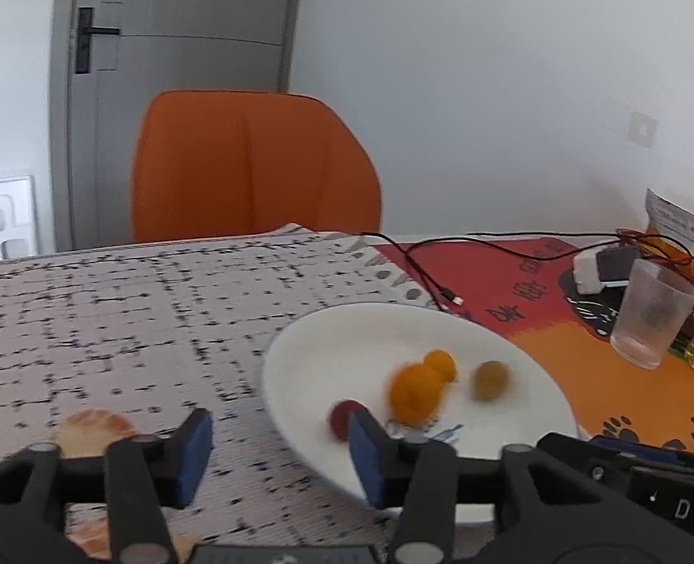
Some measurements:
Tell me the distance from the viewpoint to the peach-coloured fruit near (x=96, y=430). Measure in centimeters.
~22.3cm

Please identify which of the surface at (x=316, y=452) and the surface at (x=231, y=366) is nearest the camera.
the surface at (x=316, y=452)

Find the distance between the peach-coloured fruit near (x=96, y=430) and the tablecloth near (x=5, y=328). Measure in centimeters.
~15.7cm

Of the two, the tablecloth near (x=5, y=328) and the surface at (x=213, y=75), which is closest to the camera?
the tablecloth near (x=5, y=328)

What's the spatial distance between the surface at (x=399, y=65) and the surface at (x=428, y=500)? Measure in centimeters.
~129.5cm

